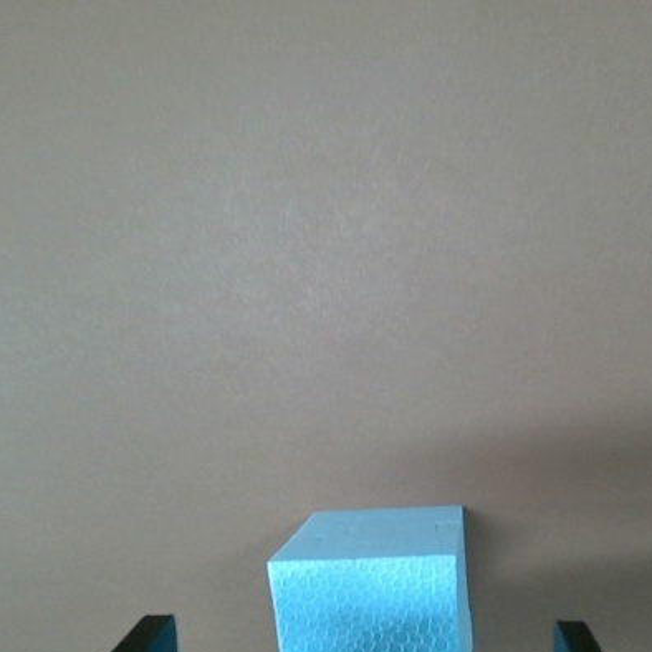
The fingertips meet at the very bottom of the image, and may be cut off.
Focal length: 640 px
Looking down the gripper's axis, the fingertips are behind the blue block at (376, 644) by 28 mm.
